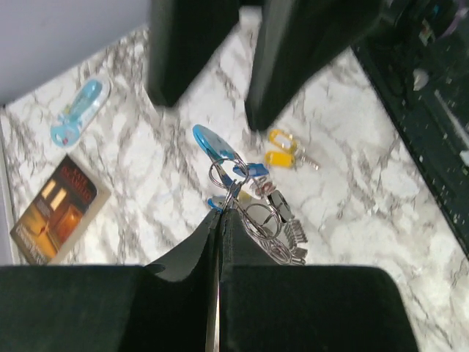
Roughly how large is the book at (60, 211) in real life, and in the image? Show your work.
Actual size ≈ 20.0 cm
Edges: (26, 259), (89, 173)
Apparent size = sqrt((89 - 26)^2 + (259 - 173)^2) = 107 px
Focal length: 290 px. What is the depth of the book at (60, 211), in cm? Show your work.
Depth = focal length * actual size / apparent size = 290 * 20.0 / 107 = 54.2 cm
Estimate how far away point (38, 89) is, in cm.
62.2
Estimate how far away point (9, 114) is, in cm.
63.3
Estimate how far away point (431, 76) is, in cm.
41.1
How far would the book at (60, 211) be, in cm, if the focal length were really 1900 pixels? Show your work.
Depth = focal length * actual size / apparent size = 1900 * 20.0 / 107 = 355.1 cm
